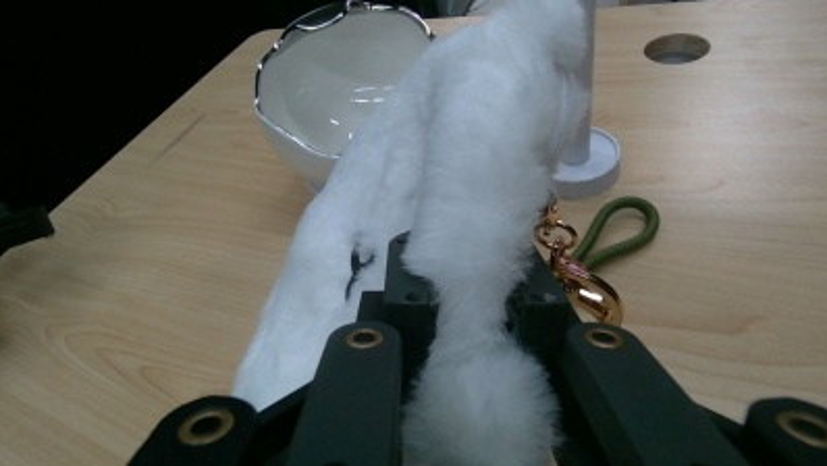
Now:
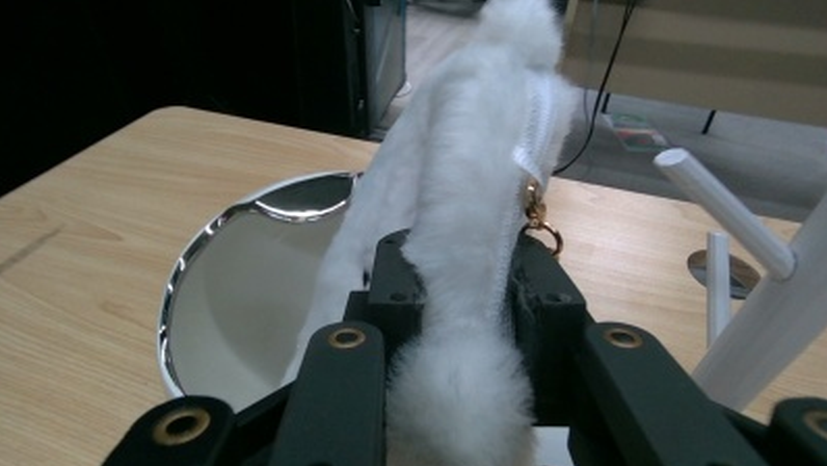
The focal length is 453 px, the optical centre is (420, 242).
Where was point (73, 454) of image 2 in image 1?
[230, 206]
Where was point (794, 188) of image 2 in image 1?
out of view
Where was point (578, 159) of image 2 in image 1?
hidden
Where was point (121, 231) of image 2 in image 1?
[238, 108]
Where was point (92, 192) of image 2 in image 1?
[219, 92]
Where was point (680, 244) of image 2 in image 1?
[643, 35]
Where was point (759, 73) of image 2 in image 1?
out of view
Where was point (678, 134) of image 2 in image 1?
out of view
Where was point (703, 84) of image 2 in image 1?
out of view
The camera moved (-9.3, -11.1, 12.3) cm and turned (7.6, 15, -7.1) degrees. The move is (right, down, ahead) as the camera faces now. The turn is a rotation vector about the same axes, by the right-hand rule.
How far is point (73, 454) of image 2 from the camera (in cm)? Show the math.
Match in image 1: (230, 206)
Lens distortion: small
Corrected for the turn = (230, 206) rotated by (-7.6, -15, 7.1) degrees = (75, 230)
Disparity in y = 230 - 454 = -224 px
Pixels from centre = 230 - 242 = -12 px
Depth = (focal length * move down - pixels from centre * move ahead) / disparity = (453 * (-11.1) - (-12) * 12.3) / (-224) = (-5028.3 - (-147.6)) / (-224) = -4880.7 / (-224) = 21.8 cm
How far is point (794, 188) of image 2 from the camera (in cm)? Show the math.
Match in image 1: out of view, so can't triangulate
Depth by eye ~ 156.0 cm
